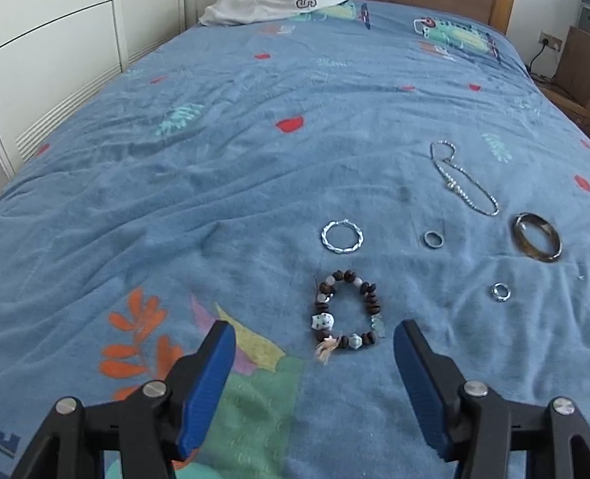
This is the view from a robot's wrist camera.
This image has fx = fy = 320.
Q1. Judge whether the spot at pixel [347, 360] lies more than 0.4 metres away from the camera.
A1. nope

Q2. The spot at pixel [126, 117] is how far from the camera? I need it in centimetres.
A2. 49.6 centimetres

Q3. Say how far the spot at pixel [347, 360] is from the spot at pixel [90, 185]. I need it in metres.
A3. 0.390 metres

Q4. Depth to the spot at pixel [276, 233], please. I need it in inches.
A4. 12.2 inches

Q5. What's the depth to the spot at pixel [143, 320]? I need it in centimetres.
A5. 24.8 centimetres

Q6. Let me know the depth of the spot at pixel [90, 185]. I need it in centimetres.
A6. 37.5 centimetres

